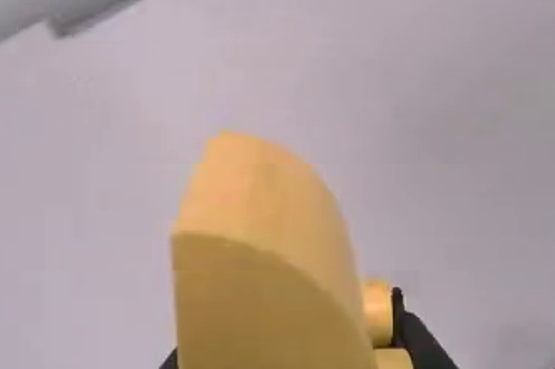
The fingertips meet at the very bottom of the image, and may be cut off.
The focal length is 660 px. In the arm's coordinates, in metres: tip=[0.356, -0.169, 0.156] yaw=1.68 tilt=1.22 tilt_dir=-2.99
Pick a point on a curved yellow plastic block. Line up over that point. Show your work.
Curved yellow plastic block: pixel (276, 356)
Where the gripper would land: (303, 353)
Offset right in the picture ≈ 0.001 m
Offset up in the picture ≈ -0.014 m
Picture right, in the arm's axes = (cos(yaw), sin(yaw)) = (cos(1.68), sin(1.68)) = (-0.109, 0.994)
Picture up, in the arm's axes = (-sin(yaw), cos(yaw)) = (-0.994, -0.109)
Move = offset right × picture right + offset up × picture up = 0.001 × (-0.109, 0.994) + (-0.014) × (-0.994, -0.109) = (0.014, 0.003) m
Goal = tip + move = (0.356, -0.169) + (0.014, 0.003) = (0.370, -0.166) m
Length of the move = √(0.014² + 0.003²) = 0.014 m
Already lined up (within 0.02 m)? 0.014 < 0.02, so yes
